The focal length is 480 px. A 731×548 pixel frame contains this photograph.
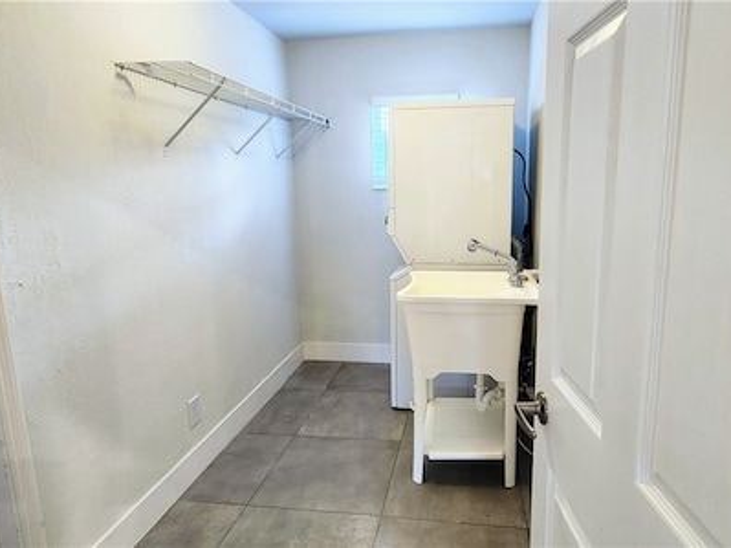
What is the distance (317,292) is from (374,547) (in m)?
2.02

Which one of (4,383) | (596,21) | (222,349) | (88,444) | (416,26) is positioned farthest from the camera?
(416,26)

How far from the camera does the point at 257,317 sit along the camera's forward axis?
287 cm

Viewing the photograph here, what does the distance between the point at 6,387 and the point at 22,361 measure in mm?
78

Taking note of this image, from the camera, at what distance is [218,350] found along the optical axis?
2425mm

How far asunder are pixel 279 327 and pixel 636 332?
9.21ft

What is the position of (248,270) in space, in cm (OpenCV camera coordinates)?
(-65, -2, 276)

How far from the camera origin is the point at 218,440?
7.87ft

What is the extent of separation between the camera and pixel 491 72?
2.98 m

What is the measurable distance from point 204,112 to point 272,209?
0.88 metres

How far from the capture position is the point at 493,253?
2.47m

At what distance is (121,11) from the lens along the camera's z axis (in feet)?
5.72

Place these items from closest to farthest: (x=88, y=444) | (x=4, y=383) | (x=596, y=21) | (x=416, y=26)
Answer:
(x=596, y=21) → (x=4, y=383) → (x=88, y=444) → (x=416, y=26)

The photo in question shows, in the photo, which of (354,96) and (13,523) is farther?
(354,96)

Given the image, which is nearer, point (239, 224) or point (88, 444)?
point (88, 444)

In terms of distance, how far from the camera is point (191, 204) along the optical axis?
86.4 inches

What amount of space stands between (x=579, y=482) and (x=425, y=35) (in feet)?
9.61

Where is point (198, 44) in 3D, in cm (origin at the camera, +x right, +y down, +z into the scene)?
(-75, -104, 223)

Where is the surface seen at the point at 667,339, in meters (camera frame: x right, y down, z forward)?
(0.33, 0.07, 0.50)

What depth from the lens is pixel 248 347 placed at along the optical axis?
2.75 m

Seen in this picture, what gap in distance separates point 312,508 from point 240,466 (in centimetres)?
49

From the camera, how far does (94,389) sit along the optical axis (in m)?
1.65

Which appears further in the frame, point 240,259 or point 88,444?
point 240,259
